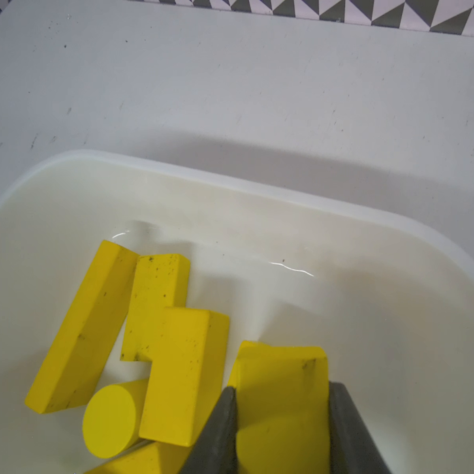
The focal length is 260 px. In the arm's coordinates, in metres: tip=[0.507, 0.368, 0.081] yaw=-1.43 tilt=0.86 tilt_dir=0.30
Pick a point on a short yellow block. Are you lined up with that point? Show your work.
Short yellow block: pixel (284, 365)
Where the gripper would land if lowered vertically: (277, 398)
Gap right in the picture ≈ 0.005 m
Gap up in the picture ≈ 0.010 m
Picture right, in the arm's axes = (cos(yaw), sin(yaw)) = (cos(-1.43), sin(-1.43)) = (0.140, -0.990)
Picture up, in the arm's axes = (-sin(yaw), cos(yaw)) = (0.990, 0.140)
Move = gap right · picture right + gap up · picture up = 0.005 · (0.140, -0.990) + 0.010 · (0.990, 0.140) = (0.011, -0.004) m
Goal = tip + move = (0.507, 0.368) + (0.011, -0.004) = (0.518, 0.364) m
Distance to move = √(0.011² + (-0.004)²) = 0.012 m
Lined up (within 0.02 m)? 0.012 < 0.02, so yes
